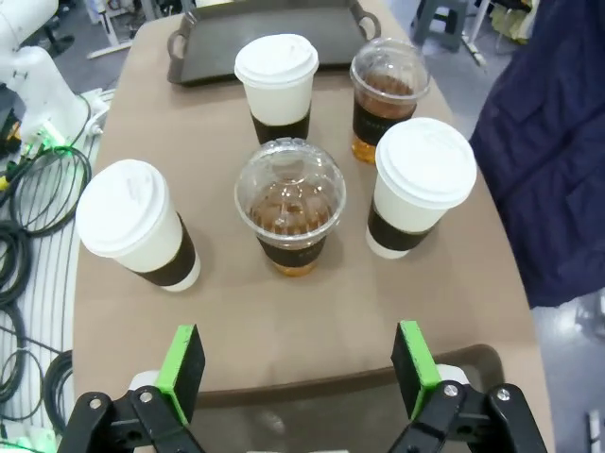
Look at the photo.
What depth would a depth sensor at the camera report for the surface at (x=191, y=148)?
48.2 cm
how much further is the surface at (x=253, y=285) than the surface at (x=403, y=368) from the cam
27.6 cm
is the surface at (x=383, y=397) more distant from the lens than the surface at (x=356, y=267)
no
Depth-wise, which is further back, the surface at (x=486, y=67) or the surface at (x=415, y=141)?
the surface at (x=486, y=67)
